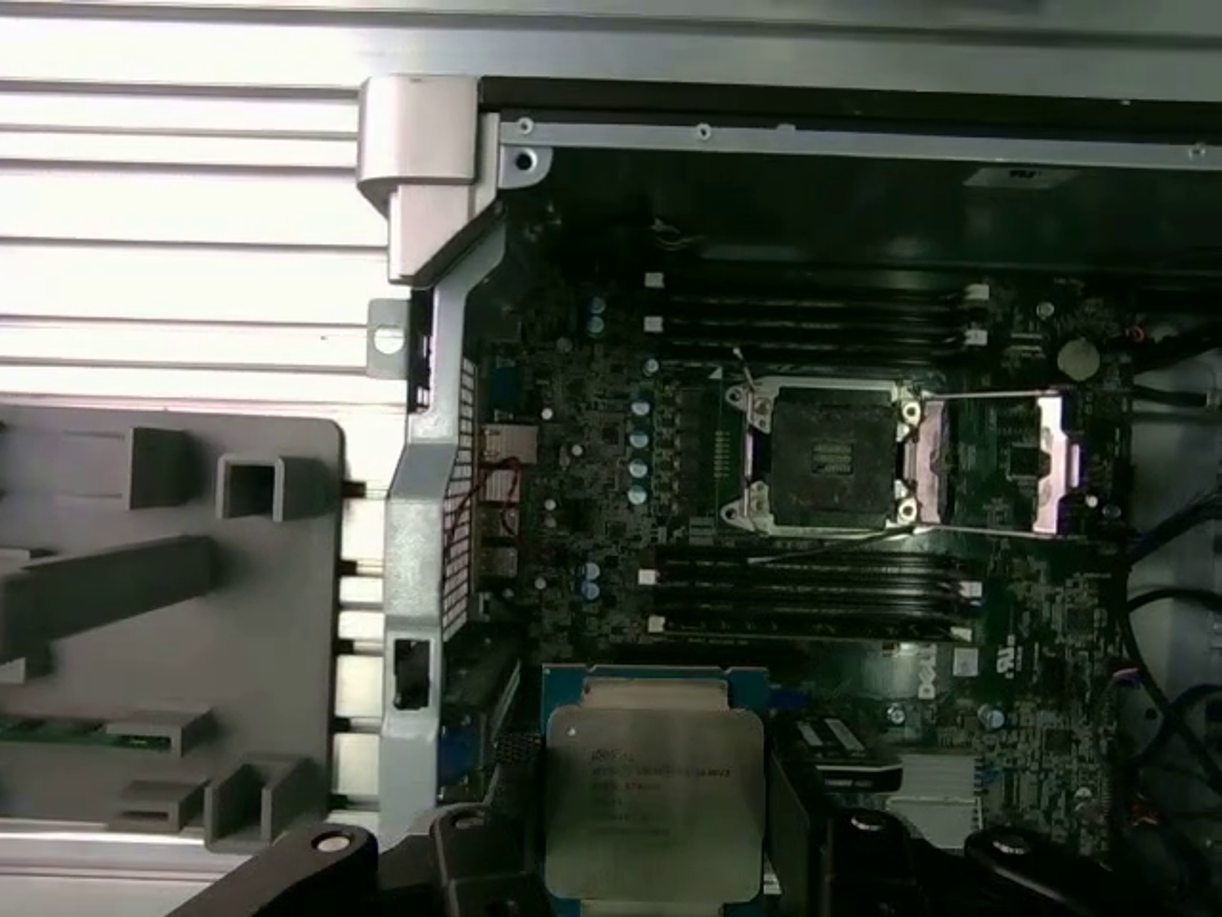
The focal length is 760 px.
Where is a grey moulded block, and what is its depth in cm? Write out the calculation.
Position in the image: (281, 488)
Opposite edges: (216, 486), (328, 491)
Size in the image = √((328 − 216)² + (491 − 486)²) = 112 px
True size ≈ 5.4 cm
Distance from the camera = focal length × true size / size in the image = 760 × 5.4 / 112 = 36.6 cm
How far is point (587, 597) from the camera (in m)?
0.353
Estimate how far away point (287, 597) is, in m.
0.377
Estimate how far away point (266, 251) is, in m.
0.383
